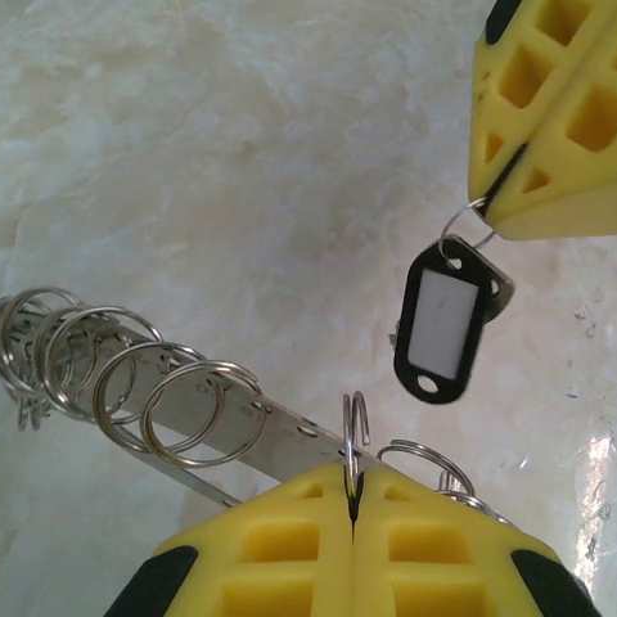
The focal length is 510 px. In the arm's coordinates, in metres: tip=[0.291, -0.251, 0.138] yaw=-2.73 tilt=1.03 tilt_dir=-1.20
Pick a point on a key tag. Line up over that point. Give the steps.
Key tag: at (437, 324)
Going straight down, the gripper lands at: (330, 570)
Offset right in the image ≈ 0.022 m
Offset up in the image ≈ 0.046 m
Image right, in the arm's axes = (cos(yaw), sin(yaw)) = (cos(-2.73), sin(-2.73)) = (-0.916, -0.400)
Image up, in the arm's axes = (-sin(yaw), cos(yaw)) = (0.400, -0.916)
Move = offset right · image right + offset up · image up = 0.022 · (-0.916, -0.400) + 0.046 · (0.400, -0.916) = (-0.002, -0.051) m
Target = tip + move = (0.291, -0.251) + (-0.002, -0.051) = (0.289, -0.302) m
Length of the move = √((-0.002)² + (-0.051)²) = 0.051 m
Lined up already (within 0.02 m)? 0.051 ≥ 0.02, so no
